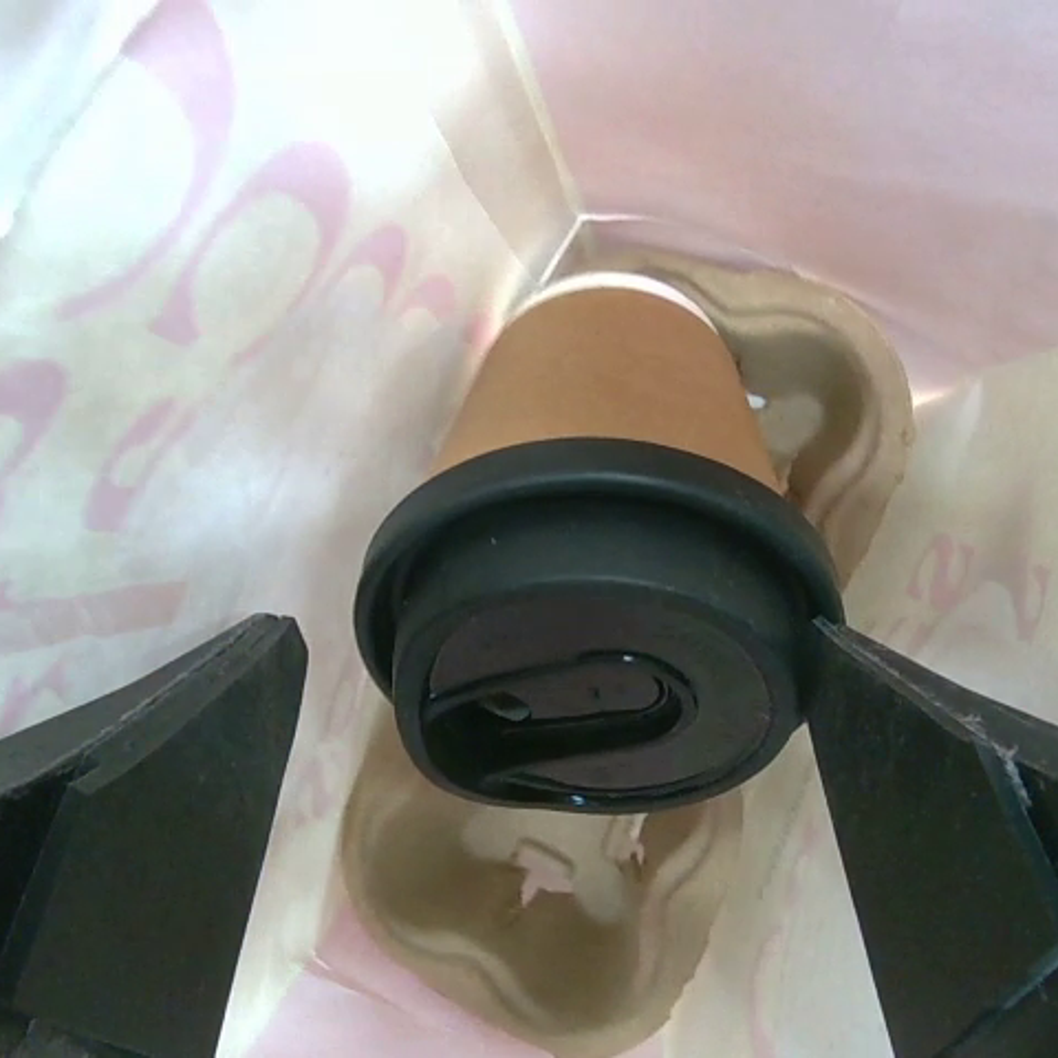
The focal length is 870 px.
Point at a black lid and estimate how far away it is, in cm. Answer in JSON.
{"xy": [585, 611], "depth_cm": 12.7}
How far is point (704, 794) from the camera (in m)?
0.166
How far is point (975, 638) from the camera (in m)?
0.253
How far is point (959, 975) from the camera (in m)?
0.093
